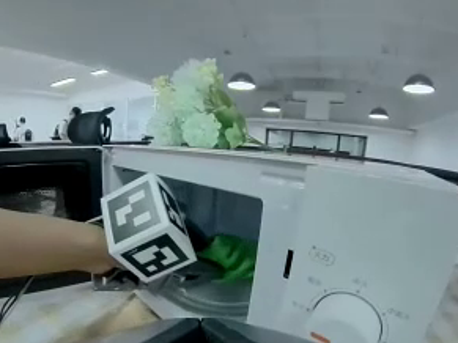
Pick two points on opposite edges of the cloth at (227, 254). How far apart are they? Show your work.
Real size ≈ 6.9 cm
Edges: (224, 279), (230, 236)
Apparent size = √((230 − 224)² + (279 − 236)²) = 43 px
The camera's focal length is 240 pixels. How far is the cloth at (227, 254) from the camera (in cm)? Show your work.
Distance from the camera = focal length × real size / apparent size = 240 × 6.9 / 43 = 38.5 cm
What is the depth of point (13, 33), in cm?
202.0
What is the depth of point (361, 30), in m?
3.004
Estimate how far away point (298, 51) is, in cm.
424.5
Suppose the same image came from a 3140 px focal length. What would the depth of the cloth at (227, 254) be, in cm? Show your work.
Distance from the camera = focal length × real size / apparent size = 3140 × 6.9 / 43 = 503.9 cm
